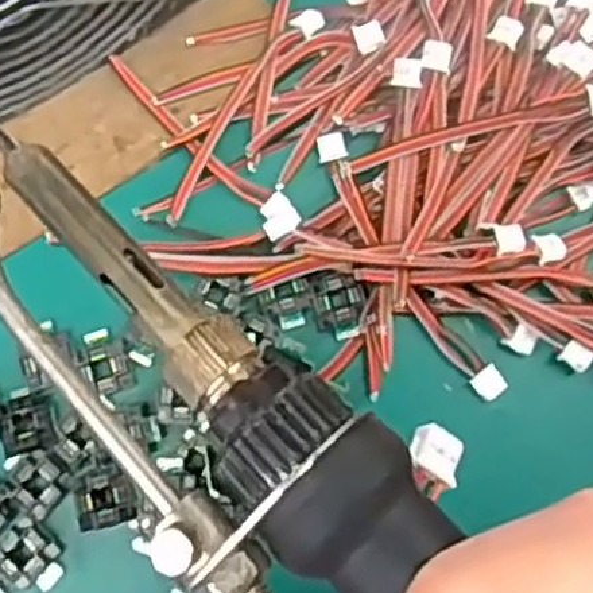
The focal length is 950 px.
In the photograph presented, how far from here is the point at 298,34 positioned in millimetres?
272

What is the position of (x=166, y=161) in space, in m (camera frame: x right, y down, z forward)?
(-0.039, -0.041, 0.278)

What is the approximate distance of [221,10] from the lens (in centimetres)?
28.2

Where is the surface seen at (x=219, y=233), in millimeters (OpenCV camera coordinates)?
(-22, -19, 274)

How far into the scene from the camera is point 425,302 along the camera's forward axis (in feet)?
0.882

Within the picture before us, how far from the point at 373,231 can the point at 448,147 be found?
3.1 centimetres

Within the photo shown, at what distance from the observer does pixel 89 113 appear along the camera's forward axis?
27.8cm

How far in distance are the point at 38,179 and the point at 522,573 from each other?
3.51 inches

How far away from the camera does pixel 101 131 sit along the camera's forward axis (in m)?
0.278

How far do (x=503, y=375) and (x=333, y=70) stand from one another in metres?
0.099

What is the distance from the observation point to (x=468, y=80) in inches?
10.42

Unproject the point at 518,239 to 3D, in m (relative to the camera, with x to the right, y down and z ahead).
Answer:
(0.060, -0.016, 0.259)

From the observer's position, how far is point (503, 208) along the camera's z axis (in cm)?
26.6

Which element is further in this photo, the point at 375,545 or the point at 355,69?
the point at 355,69

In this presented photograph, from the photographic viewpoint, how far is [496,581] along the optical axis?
0.369 feet

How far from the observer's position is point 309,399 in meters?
0.133

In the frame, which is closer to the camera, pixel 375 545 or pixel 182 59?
pixel 375 545

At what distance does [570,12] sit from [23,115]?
0.533ft

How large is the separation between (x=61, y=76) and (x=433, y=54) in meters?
0.107

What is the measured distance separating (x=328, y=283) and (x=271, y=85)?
0.061 m

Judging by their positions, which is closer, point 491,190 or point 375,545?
point 375,545
